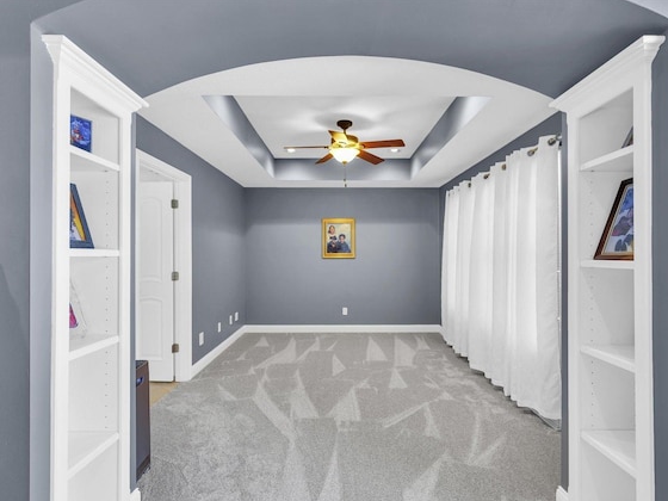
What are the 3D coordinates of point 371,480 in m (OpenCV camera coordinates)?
(0.21, 1.30, 2.37)

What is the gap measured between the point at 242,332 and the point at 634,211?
5.69 metres

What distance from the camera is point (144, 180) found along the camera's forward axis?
4288 millimetres

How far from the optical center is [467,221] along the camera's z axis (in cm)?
485

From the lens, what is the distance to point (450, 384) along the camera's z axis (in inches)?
159

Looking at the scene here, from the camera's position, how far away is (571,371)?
1883 mm

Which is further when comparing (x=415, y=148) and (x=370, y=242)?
(x=370, y=242)

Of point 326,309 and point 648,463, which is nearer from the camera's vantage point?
point 648,463

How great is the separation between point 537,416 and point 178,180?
3.83 meters

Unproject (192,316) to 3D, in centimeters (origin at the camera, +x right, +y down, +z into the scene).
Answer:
(-147, 69, 442)

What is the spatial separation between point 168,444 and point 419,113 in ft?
11.4

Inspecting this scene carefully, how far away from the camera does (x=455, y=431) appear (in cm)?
299

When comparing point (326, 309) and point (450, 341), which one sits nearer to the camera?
point (450, 341)

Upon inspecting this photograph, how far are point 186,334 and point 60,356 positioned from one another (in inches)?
115

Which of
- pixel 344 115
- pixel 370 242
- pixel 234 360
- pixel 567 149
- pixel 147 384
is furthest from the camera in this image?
pixel 370 242

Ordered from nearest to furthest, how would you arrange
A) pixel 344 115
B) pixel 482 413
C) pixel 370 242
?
1. pixel 482 413
2. pixel 344 115
3. pixel 370 242

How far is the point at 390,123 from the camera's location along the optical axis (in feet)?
14.3

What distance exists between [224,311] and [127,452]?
145 inches

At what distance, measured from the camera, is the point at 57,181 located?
57.4 inches

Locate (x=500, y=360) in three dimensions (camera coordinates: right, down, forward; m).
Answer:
(1.54, 1.02, 3.85)

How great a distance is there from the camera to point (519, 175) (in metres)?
3.47

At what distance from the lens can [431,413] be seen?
3.33 metres

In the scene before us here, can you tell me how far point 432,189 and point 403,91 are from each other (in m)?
4.14
